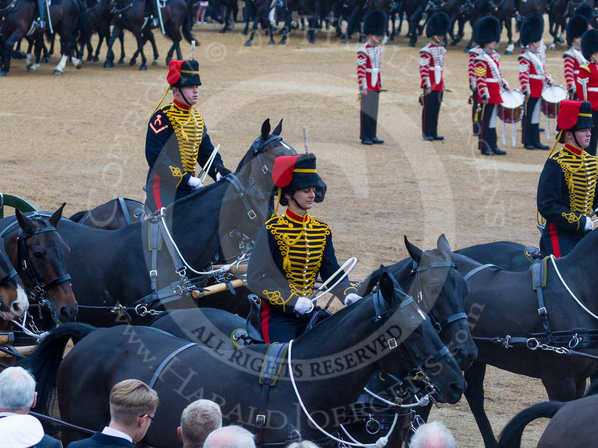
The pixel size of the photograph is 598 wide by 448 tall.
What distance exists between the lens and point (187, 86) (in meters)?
12.7

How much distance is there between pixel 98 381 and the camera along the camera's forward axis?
26.3 feet

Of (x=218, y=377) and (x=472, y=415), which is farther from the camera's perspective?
(x=472, y=415)

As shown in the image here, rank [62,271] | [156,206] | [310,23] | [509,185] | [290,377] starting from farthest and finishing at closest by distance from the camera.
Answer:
1. [310,23]
2. [509,185]
3. [156,206]
4. [62,271]
5. [290,377]

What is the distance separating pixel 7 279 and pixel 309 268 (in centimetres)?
178

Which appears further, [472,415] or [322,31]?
[322,31]

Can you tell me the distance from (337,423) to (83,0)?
3499 cm

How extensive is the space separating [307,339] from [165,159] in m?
5.11

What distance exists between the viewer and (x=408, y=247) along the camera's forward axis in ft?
27.9

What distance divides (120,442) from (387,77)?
3579cm

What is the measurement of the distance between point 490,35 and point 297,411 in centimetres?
2230

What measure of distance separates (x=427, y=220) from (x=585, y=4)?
18.0 metres

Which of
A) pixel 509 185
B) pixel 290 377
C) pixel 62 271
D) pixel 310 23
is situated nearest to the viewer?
pixel 290 377

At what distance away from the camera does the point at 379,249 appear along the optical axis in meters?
18.4

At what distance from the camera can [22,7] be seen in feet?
119

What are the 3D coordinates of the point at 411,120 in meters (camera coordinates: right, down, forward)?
(2.26, -2.07, 34.16)

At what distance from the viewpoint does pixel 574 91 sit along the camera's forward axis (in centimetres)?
2977

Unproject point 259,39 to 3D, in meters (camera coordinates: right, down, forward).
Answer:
(-1.16, -5.37, 49.59)

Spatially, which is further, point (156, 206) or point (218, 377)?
point (156, 206)

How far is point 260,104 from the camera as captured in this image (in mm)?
34500

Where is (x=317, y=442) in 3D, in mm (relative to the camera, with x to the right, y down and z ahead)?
(79, 953, 7430)

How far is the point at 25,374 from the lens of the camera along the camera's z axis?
6.48 m

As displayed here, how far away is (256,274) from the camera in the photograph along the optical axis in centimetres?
846
